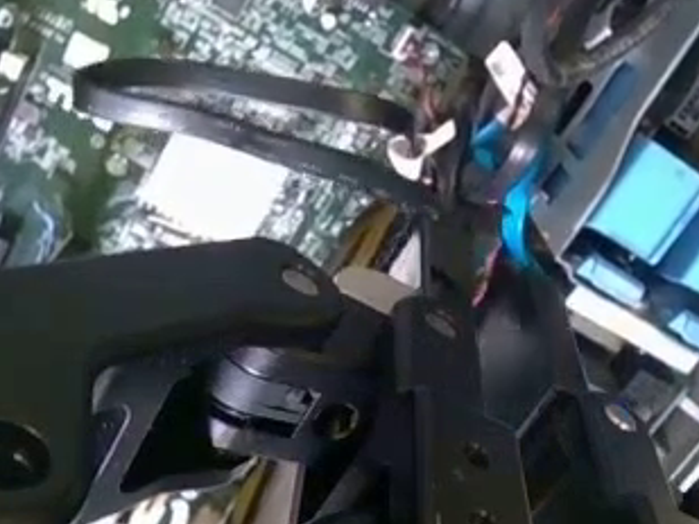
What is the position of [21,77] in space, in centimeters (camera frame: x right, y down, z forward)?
(-11.6, -6.5, 33.8)

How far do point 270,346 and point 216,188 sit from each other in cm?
25.7

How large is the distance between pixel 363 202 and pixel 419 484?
28.1 centimetres

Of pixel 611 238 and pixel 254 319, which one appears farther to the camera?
pixel 611 238

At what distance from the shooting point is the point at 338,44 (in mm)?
343

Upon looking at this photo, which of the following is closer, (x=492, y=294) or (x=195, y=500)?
(x=492, y=294)

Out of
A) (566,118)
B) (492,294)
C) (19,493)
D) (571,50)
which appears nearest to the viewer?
(19,493)

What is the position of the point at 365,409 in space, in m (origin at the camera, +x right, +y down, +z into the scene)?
(0.002, 0.018, 0.110)

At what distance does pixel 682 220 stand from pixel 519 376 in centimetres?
11.5

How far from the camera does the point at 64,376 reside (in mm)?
80

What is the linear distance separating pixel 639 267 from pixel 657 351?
24 mm

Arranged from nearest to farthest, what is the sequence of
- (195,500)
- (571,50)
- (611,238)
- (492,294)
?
1. (492,294)
2. (611,238)
3. (571,50)
4. (195,500)

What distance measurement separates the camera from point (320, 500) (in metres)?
0.112

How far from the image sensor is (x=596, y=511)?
99 mm

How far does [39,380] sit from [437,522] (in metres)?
0.036

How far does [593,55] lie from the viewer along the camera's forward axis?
0.223 metres

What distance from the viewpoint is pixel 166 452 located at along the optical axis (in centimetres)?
10.0

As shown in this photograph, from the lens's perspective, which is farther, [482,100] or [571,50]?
[482,100]

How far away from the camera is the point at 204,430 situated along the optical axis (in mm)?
104

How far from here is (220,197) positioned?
355 mm

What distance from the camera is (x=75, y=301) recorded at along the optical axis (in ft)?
0.294

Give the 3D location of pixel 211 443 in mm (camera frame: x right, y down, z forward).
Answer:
(-16, 21, 103)
